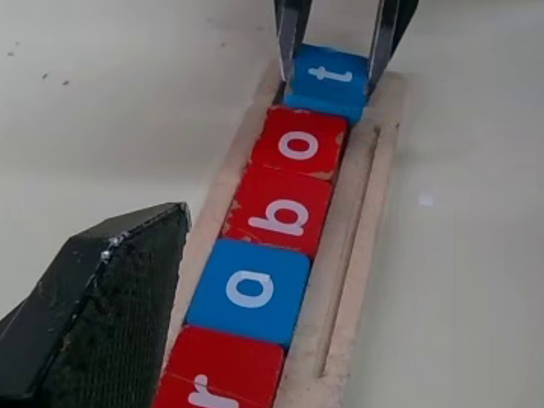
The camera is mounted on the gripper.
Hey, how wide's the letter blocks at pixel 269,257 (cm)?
3.2 centimetres wide.
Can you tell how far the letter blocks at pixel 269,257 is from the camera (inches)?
Close to 7.5 inches.
